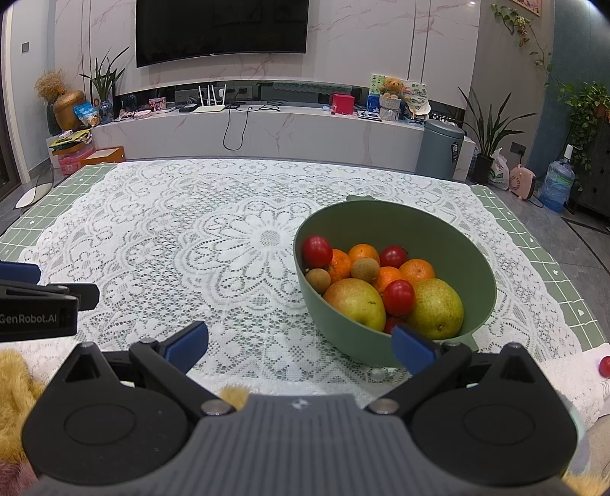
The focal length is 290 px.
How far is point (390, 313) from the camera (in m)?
0.240
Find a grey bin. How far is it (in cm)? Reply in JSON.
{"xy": [441, 143], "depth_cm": 139.0}
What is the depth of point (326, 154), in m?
1.725
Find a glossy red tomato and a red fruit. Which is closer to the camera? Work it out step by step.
Glossy red tomato: pixel (316, 250), depth ≈ 26.5 cm
Red fruit: pixel (399, 295), depth ≈ 23.2 cm
Comparison: 23.2 < 26.5
Answer: red fruit
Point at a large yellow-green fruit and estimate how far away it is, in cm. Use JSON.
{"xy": [437, 316], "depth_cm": 22.6}
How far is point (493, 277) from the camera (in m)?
0.225
